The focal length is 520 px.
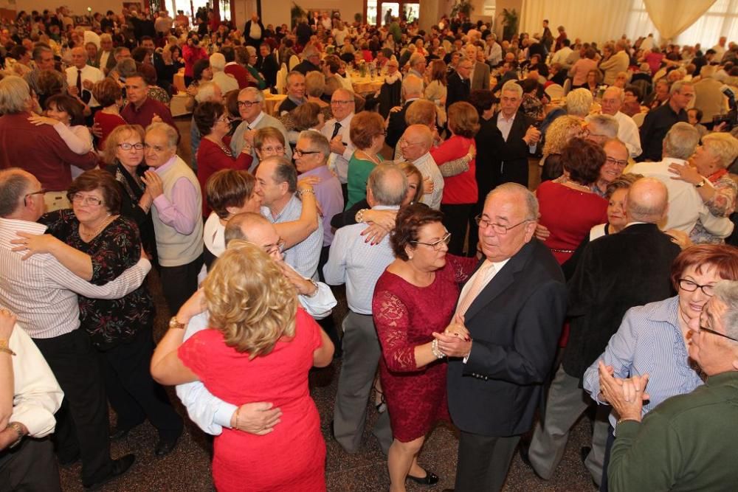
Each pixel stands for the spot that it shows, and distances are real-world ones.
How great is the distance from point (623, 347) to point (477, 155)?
113 inches

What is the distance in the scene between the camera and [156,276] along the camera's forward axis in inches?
177

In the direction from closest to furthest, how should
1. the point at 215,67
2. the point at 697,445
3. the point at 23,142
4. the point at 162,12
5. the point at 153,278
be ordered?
the point at 697,445, the point at 23,142, the point at 153,278, the point at 215,67, the point at 162,12

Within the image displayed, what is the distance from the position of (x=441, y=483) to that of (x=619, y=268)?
1359mm

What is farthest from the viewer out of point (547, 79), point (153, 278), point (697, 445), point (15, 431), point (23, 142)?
point (547, 79)

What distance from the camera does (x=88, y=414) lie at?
2373 millimetres

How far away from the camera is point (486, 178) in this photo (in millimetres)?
4590

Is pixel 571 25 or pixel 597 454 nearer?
pixel 597 454

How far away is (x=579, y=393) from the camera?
247cm

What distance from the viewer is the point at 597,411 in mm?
2963

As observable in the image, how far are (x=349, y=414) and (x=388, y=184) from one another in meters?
1.22

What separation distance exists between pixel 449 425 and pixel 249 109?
2792mm

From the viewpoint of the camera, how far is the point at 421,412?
2225 millimetres

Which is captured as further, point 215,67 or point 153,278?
point 215,67

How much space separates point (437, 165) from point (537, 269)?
2.14m

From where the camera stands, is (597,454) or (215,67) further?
(215,67)

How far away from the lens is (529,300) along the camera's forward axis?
5.86 feet

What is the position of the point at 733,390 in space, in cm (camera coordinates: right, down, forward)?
(86, 34, 123)

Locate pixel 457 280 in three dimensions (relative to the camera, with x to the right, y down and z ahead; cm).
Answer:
(37, 15, 219)

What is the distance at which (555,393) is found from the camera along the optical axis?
2510 millimetres

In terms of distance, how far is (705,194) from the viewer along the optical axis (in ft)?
10.00

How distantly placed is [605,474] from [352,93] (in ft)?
11.6

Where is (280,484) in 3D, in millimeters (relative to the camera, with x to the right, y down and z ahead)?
(-282, 766, 1668)
